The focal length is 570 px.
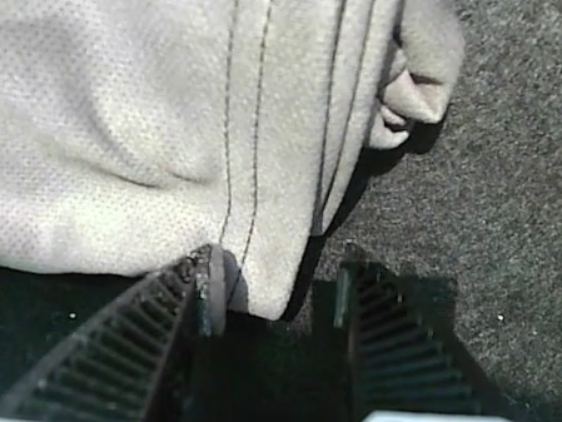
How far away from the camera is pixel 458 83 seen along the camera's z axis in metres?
0.140

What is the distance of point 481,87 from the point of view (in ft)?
0.461

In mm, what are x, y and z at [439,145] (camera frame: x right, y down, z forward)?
(40, -16, 145)

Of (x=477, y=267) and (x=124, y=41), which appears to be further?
(x=477, y=267)

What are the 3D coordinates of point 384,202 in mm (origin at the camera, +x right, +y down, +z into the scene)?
(27, -2, 150)

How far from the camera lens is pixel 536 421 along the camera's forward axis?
173 mm

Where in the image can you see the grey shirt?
(98,69)

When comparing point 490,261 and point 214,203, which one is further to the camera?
point 490,261

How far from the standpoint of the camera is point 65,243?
128 mm

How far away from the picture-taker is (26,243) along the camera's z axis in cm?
12.7

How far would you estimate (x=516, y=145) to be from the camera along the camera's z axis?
0.479 ft

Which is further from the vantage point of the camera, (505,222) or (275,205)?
(505,222)

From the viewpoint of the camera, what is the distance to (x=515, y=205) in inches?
5.96

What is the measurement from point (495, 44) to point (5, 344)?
0.151m

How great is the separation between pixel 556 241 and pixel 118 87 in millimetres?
118

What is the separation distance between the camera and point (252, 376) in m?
0.165

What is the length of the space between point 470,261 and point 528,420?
5.3cm

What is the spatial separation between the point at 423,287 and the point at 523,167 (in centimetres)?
4.0
